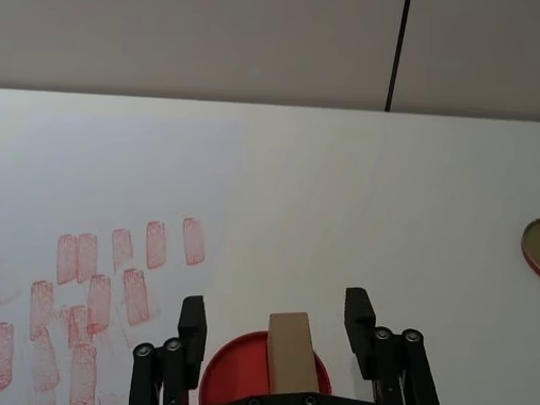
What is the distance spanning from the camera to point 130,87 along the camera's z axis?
1.366 ft

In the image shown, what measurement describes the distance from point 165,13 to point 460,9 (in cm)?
24.2

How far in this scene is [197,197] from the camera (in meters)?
0.31

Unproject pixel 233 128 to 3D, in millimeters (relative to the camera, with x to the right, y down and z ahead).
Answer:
(-32, -66, 372)

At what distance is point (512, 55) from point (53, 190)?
0.39 meters

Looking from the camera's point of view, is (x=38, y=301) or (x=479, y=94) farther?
(x=479, y=94)

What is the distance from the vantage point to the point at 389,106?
397mm

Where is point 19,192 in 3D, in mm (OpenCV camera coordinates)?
(-192, -8, 317)

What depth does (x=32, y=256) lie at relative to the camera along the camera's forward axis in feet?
0.90

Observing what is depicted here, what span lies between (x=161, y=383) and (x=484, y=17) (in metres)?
0.35

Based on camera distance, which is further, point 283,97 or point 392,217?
point 283,97

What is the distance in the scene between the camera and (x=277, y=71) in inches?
15.16

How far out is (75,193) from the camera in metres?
0.32

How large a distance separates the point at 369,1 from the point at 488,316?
0.25 meters

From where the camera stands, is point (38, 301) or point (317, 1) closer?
point (38, 301)

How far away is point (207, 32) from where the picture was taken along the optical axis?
0.37 metres

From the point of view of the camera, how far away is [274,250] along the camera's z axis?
0.28 m
